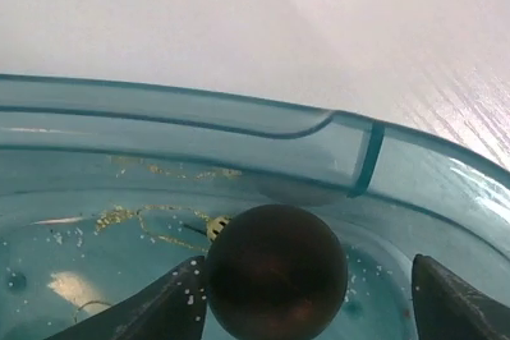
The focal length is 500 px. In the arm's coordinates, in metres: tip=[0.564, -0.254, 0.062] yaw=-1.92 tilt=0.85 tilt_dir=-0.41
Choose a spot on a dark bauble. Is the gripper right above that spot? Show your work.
Dark bauble: at (275, 265)
Where the gripper would land: (308, 267)
Gap right in the picture: about -0.010 m
Gap up in the picture: about 0.001 m
Picture right, in the arm's axes = (cos(yaw), sin(yaw)) = (cos(-1.92), sin(-1.92)) = (-0.342, -0.940)
Picture up, in the arm's axes = (-sin(yaw), cos(yaw)) = (0.940, -0.342)
Move = gap right * picture right + gap up * picture up = -0.010 * (-0.342, -0.940) + 0.001 * (0.940, -0.342) = (0.004, 0.009) m
New position = tip + move = (0.564, -0.254) + (0.004, 0.009) = (0.568, -0.245) m
Distance to move = sqrt(0.004^2 + 0.009^2) = 0.010 m
Lined up (within 0.02 m)? 0.010 < 0.02, so yes
